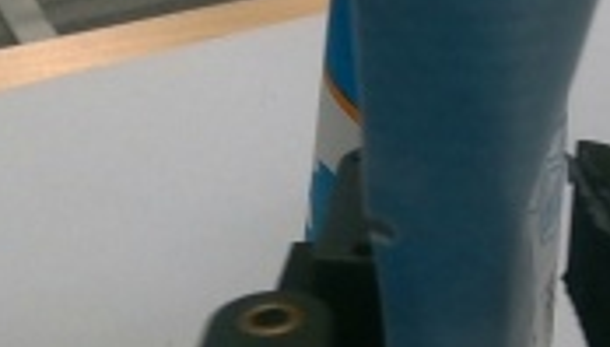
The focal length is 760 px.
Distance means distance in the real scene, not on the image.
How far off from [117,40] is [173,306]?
20.2 centimetres

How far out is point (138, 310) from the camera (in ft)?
0.85

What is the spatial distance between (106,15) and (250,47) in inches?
52.27

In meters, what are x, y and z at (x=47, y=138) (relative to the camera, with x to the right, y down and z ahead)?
(-0.099, -0.013, 0.324)

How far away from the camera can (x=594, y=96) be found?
371mm

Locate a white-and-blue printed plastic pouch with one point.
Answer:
(471, 155)

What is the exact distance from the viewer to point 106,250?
0.915 feet

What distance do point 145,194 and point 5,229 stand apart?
48 mm

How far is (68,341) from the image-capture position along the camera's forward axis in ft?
0.81

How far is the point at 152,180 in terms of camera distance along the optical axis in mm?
308

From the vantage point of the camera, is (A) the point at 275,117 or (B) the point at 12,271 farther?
(A) the point at 275,117

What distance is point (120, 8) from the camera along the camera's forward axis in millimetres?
1669

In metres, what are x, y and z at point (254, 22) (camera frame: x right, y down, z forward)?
(-0.025, -0.082, 0.435)

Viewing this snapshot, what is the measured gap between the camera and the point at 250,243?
0.930 ft

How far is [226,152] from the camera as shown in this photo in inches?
12.74

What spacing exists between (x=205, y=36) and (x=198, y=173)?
5.25 inches
